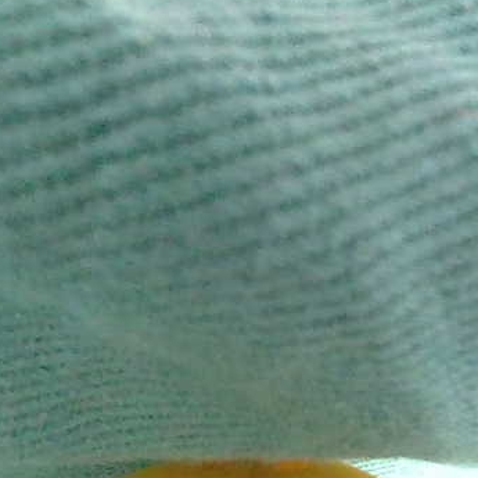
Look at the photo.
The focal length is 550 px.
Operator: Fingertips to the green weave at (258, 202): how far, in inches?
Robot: I estimate 2.3 in.
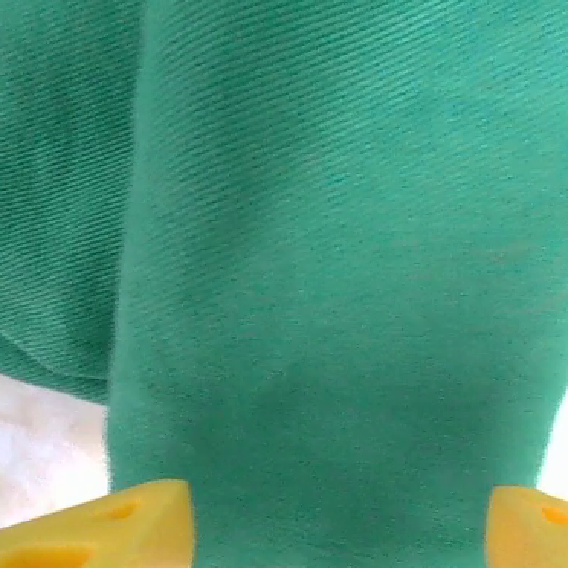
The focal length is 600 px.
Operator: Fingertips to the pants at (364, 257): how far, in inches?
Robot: I estimate 1.8 in.
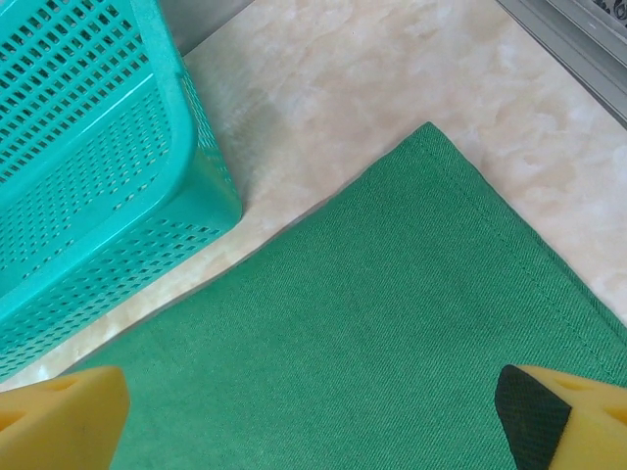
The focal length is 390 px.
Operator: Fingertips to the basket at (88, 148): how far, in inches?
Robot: I estimate 15.1 in.
